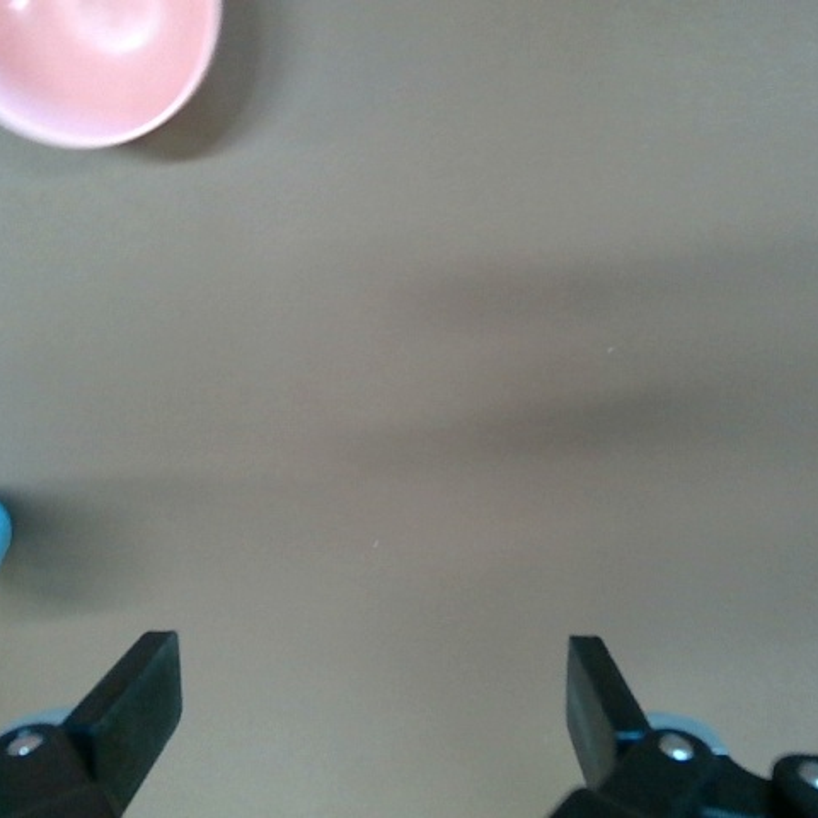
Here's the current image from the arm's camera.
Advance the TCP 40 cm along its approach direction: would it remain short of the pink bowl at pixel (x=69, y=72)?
no
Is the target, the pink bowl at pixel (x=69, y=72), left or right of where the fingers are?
left
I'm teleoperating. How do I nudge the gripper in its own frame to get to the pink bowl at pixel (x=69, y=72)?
left: 17.0 cm, up: 21.3 cm, forward: 20.0 cm
